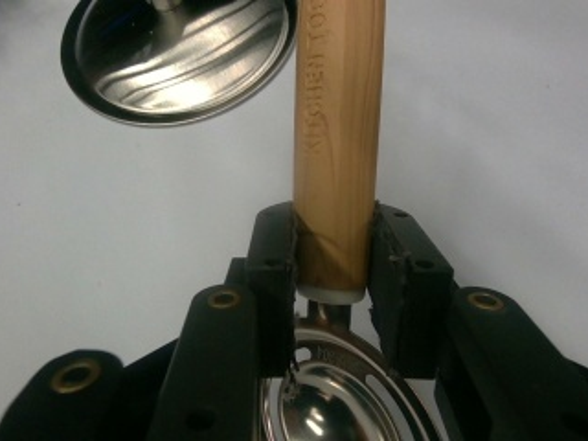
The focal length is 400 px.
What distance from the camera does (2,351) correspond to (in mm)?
179

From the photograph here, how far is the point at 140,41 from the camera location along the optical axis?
23.9cm

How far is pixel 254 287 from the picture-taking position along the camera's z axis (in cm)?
7.6

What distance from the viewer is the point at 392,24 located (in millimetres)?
232

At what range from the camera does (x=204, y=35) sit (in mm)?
236

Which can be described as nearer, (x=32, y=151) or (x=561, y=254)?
(x=561, y=254)

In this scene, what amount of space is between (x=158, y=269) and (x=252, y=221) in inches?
1.95

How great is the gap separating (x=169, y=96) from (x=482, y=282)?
0.19 meters

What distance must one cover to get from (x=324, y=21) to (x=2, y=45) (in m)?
0.26

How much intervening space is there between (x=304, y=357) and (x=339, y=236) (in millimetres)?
29

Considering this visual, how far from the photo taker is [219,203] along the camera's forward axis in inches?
7.80

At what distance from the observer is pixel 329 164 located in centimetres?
9.3

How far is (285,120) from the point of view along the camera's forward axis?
8.41 inches

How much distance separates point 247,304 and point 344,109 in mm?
49

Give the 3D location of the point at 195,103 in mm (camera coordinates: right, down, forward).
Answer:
(-54, -64, 219)

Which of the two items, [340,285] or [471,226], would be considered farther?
[471,226]

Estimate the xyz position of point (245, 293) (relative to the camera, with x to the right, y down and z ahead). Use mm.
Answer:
(-9, 13, 74)

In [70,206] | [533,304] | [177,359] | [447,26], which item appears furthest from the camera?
[447,26]

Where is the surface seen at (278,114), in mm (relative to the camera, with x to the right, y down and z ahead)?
(-8, -57, 215)

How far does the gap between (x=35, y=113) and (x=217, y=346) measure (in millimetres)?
234

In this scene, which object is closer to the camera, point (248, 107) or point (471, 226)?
point (471, 226)

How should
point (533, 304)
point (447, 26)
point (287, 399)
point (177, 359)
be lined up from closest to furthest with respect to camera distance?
point (177, 359), point (287, 399), point (533, 304), point (447, 26)

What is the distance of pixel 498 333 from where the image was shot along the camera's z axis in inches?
2.50
